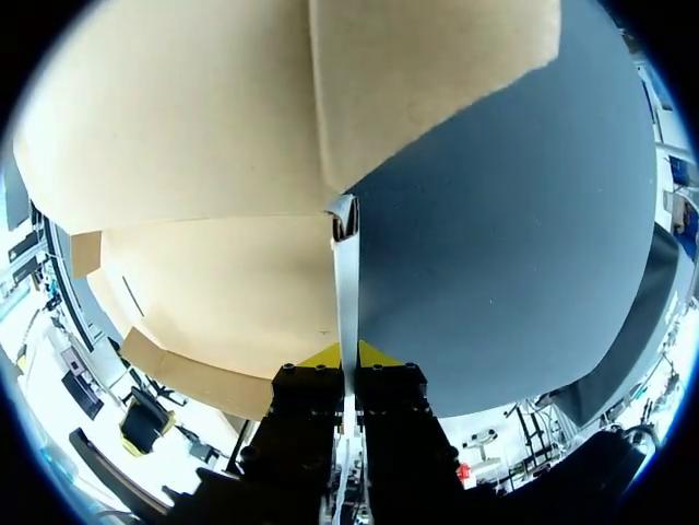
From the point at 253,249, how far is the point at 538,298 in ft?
0.68

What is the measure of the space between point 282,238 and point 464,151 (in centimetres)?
11.2

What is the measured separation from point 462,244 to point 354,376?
4.00 inches

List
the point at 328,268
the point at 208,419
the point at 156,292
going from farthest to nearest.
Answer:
the point at 208,419, the point at 156,292, the point at 328,268

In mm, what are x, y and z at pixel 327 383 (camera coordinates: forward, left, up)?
(72, 9, -42)

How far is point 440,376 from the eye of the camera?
0.592 feet

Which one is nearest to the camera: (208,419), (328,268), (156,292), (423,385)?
(423,385)

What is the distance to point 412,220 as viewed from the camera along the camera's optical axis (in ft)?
0.43

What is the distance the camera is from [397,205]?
12.9cm

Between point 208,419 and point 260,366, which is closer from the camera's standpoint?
point 260,366

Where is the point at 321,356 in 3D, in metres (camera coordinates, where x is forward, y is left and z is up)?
(0.090, 0.013, -0.039)

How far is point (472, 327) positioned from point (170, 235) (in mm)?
219

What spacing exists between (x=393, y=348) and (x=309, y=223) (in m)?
0.12

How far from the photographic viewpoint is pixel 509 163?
0.358 ft

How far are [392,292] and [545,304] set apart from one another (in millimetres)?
140

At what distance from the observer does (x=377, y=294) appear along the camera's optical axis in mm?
152

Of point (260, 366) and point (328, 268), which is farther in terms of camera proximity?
point (260, 366)

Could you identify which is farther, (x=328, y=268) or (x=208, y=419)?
(x=208, y=419)

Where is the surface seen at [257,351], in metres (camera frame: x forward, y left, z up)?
(0.138, 0.064, -0.060)

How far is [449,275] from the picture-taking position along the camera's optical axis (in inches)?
5.58

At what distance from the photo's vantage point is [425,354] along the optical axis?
17.0cm

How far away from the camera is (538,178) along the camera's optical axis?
0.356ft

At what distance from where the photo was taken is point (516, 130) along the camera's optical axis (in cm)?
10.0
